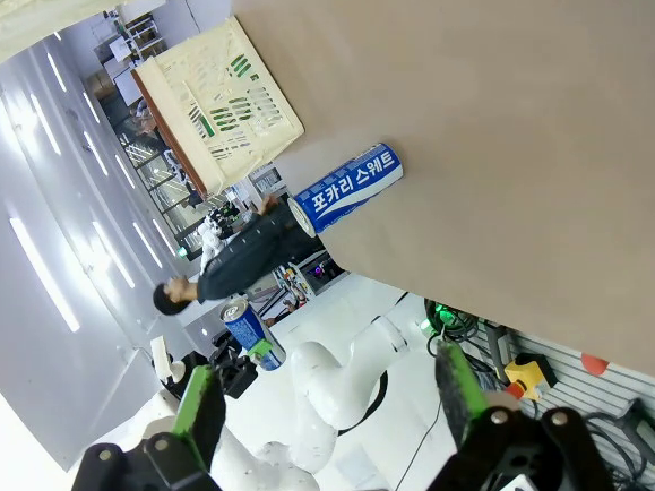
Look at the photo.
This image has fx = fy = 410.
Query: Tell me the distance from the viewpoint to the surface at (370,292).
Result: 204.7 centimeters.
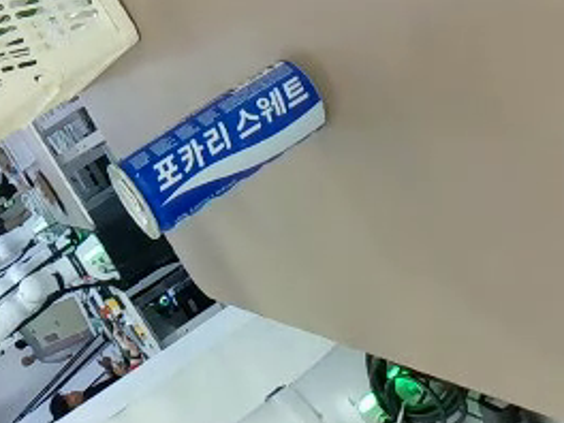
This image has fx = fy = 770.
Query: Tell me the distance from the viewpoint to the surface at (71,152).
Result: 365.5 centimeters.
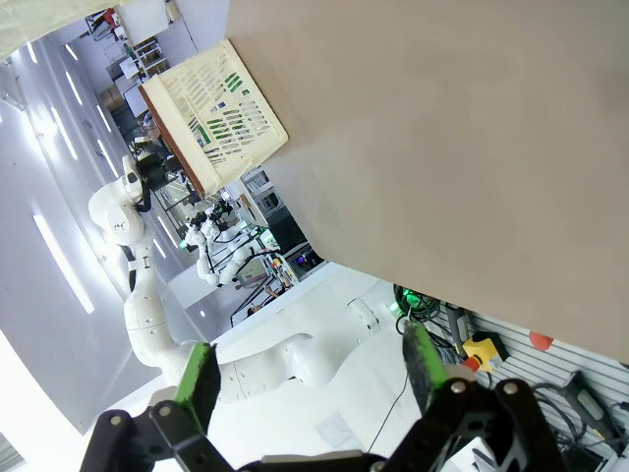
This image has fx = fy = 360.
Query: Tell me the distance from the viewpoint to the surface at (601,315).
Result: 23.4 centimeters.
